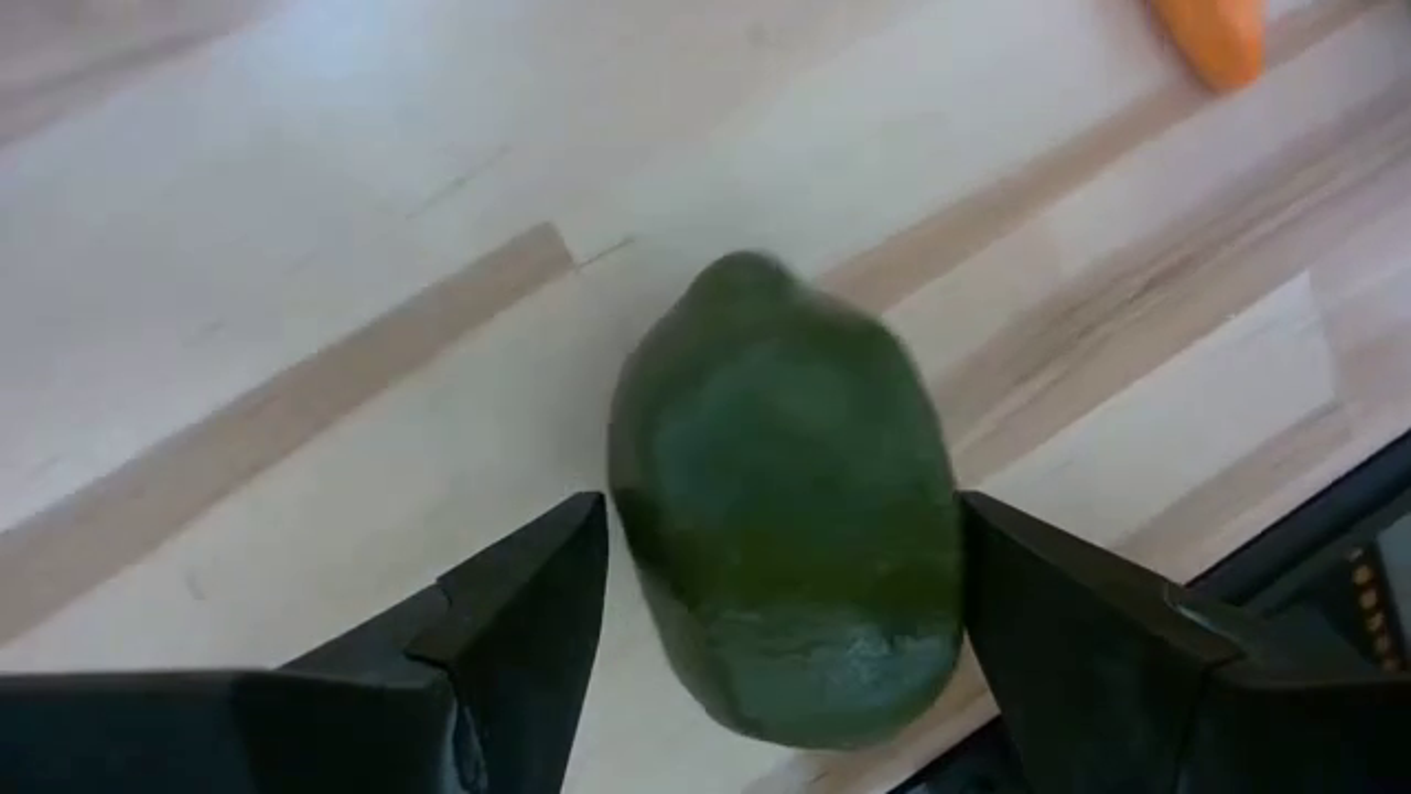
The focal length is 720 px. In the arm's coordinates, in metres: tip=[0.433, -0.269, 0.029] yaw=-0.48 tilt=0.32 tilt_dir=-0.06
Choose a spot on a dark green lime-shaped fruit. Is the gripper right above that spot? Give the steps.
Dark green lime-shaped fruit: pixel (781, 470)
Where the gripper would land: (778, 529)
Error right in the picture ~ -0.005 m
Error up in the picture ~ 0.013 m
Picture right, in the arm's axes = (cos(yaw), sin(yaw)) = (cos(-0.48), sin(-0.48)) = (0.887, -0.462)
Picture up, in the arm's axes = (-sin(yaw), cos(yaw)) = (0.462, 0.887)
Move = error right * picture right + error up * picture up = -0.005 * (0.887, -0.462) + 0.013 * (0.462, 0.887) = (0.002, 0.014) m
New position = tip + move = (0.433, -0.269) + (0.002, 0.014) = (0.435, -0.255) m
Distance to move = sqrt(0.002**2 + 0.014**2) = 0.014 m
Lined up (within 0.02 m)? 0.014 < 0.02, so yes
